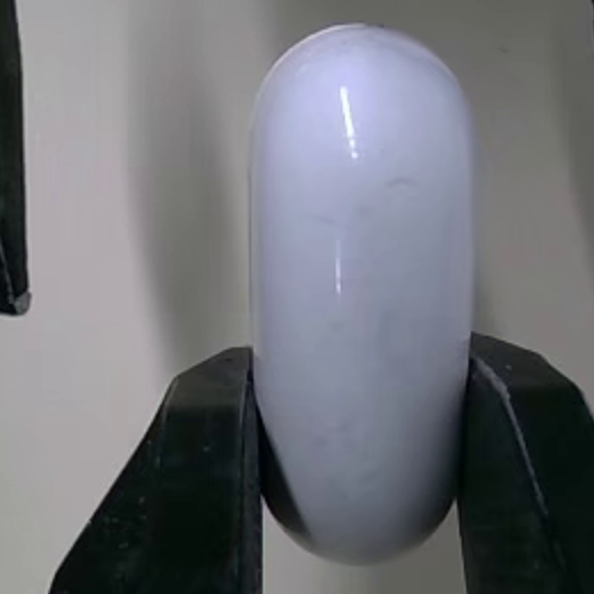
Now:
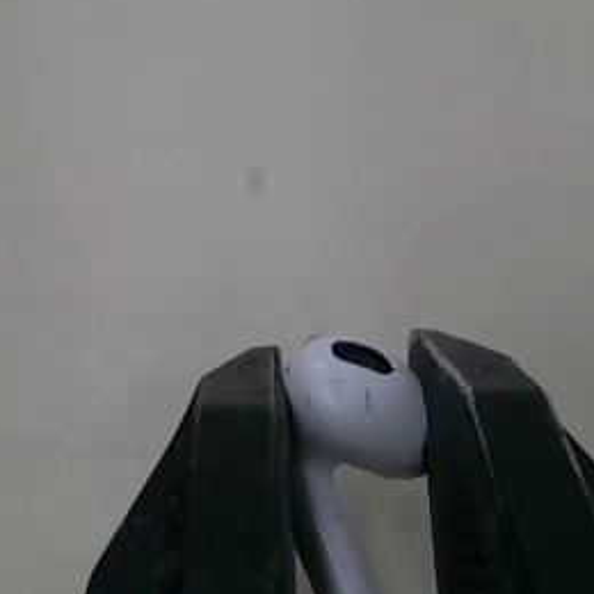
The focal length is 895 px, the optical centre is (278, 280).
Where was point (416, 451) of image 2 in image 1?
on the gripper
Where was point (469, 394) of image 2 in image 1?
on the gripper
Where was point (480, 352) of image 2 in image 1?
on the gripper
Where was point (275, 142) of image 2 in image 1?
out of view
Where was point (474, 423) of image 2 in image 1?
on the gripper
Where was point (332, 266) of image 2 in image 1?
out of view
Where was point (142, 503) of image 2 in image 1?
on the gripper
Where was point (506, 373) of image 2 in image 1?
on the gripper
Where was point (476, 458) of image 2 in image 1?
on the gripper
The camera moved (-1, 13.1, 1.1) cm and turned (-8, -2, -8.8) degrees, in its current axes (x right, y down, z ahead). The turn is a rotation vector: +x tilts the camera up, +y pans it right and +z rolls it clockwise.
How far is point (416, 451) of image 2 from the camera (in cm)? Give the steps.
Match in image 1: it moves with the camera, so can't triangulate
Depth ≈ 8.8 cm
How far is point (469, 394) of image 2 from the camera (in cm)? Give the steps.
Match in image 1: it moves with the camera, so can't triangulate
Depth ≈ 7.9 cm
